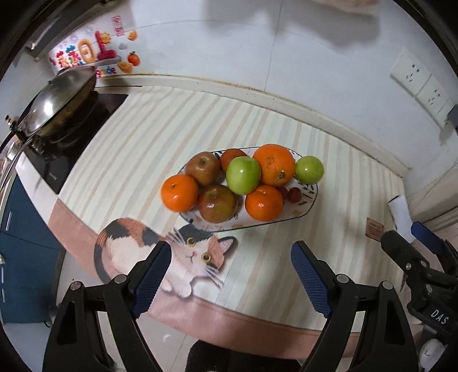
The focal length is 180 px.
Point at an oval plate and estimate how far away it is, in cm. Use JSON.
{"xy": [240, 220], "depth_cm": 30.6}
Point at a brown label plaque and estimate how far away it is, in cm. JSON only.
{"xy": [374, 229], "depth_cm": 31.8}
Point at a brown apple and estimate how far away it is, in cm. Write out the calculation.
Pixel: (217, 203)
Edges: (198, 197), (235, 210)
Span in pixels = √((235 - 198)² + (210 - 197)²) = 39 px
True span ≈ 6.1 cm
Depth = focal length · true span / span in pixels = 180 · 6.1 / 39 = 28.2 cm
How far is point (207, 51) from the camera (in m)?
0.334
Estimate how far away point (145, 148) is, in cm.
37.7
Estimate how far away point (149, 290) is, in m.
0.077
